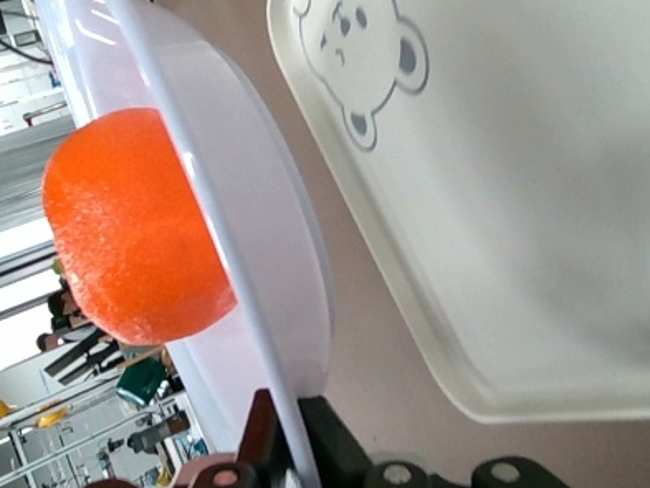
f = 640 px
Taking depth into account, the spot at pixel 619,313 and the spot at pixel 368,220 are 17 centimeters apart.
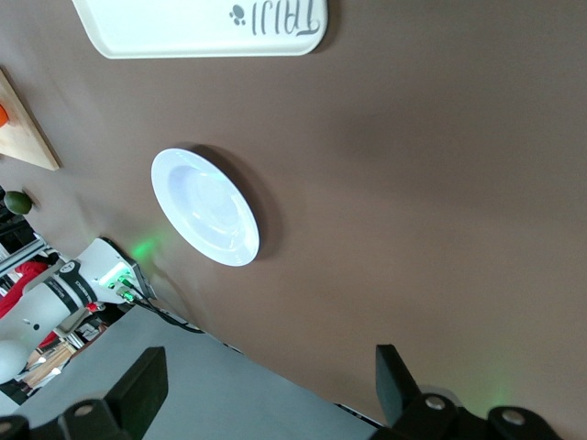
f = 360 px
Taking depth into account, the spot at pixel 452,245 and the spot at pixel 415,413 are 32 centimeters apart.
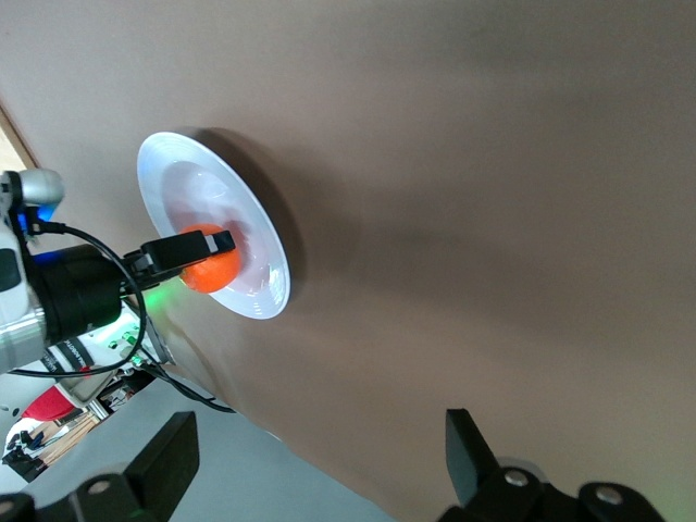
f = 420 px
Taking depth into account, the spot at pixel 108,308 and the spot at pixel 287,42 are 25 centimeters apart.
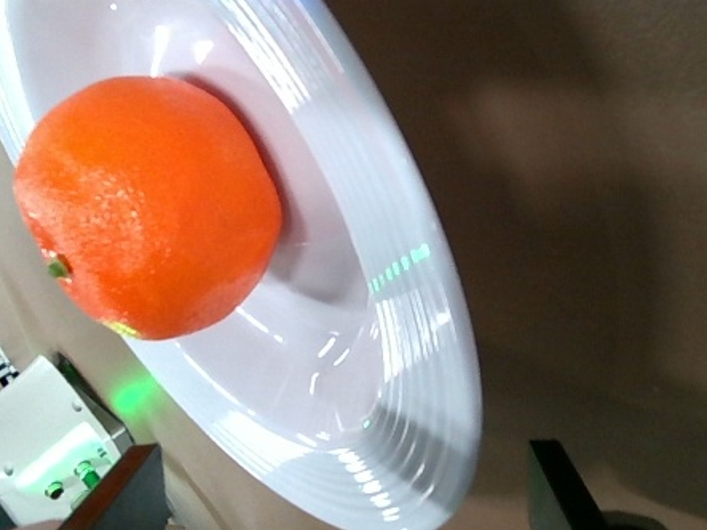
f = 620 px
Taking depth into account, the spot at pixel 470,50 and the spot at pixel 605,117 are 3 centimeters apart.
